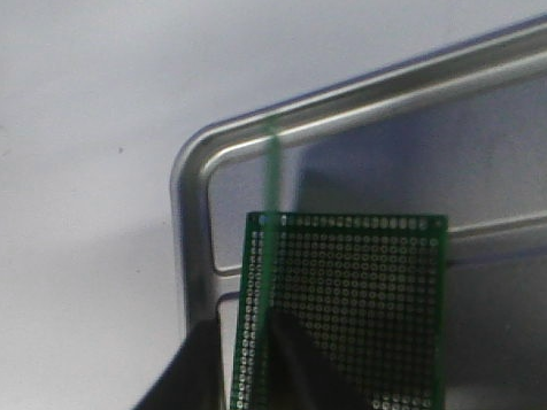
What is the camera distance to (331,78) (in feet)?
0.590

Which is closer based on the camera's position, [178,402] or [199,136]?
[178,402]

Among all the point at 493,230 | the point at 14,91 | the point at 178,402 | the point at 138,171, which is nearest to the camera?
the point at 178,402

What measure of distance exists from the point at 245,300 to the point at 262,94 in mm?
69

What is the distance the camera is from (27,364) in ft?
0.716

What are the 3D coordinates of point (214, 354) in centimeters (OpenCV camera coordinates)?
(-1.0, 2.6, 9.7)

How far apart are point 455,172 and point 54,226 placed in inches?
6.08

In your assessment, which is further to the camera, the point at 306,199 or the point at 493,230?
the point at 306,199

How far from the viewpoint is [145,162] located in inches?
8.24

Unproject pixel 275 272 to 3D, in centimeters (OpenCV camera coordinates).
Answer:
(0.0, 2.1, 17.2)

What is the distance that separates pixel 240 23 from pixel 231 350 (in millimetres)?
112

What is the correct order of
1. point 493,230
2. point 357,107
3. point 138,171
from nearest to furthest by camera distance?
point 493,230, point 357,107, point 138,171

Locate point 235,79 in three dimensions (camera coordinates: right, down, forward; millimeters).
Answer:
(-13, -44, 197)

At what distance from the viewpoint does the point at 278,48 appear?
0.191 meters

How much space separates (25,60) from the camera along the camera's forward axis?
0.252 metres

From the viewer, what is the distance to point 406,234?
157 mm

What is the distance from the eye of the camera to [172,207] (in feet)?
0.647

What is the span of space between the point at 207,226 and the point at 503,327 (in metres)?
0.092

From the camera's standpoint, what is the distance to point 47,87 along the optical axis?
0.241 meters

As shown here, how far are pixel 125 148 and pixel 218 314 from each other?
0.077 m

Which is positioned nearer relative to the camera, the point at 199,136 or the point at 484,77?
the point at 484,77

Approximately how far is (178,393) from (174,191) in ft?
0.393

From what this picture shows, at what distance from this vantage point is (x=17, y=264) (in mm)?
231
